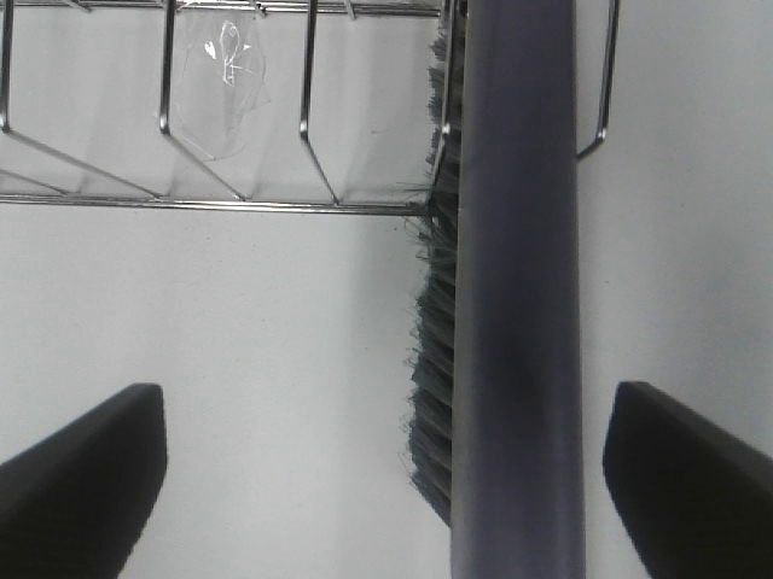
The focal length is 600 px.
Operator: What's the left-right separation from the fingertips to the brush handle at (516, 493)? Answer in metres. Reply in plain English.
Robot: The lateral shift required before the jaws line up with the brush handle at (516, 493) is 0.031m right.
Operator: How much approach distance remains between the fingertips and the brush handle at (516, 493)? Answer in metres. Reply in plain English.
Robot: The forward offset of the brush handle at (516, 493) from the gripper's fingertips along the gripper's axis is 0.015m.
